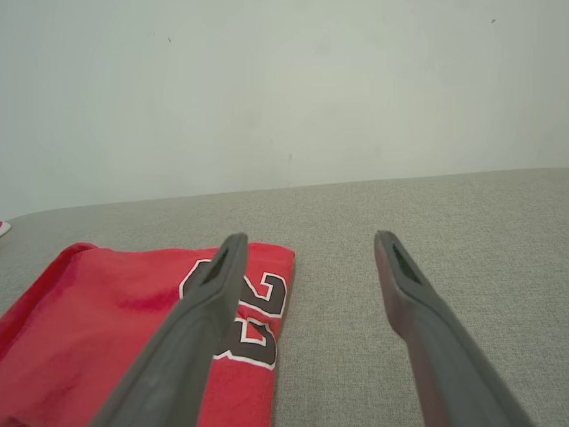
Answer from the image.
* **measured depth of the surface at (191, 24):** 61.3 centimetres
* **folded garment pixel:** (101, 314)
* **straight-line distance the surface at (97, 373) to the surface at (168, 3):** 62.9 centimetres
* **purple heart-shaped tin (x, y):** purple heart-shaped tin not found
